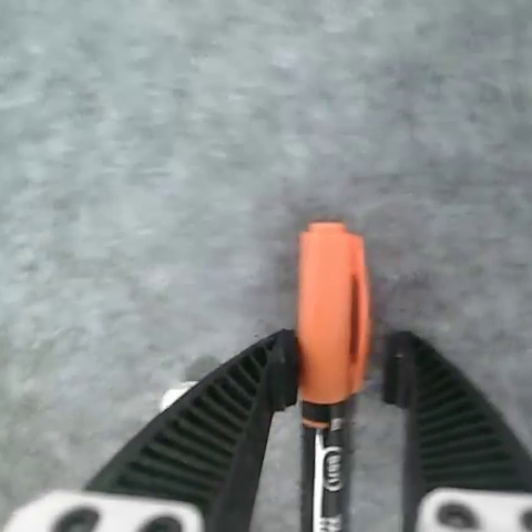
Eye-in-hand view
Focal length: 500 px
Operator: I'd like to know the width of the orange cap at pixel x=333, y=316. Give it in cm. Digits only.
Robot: 1.7
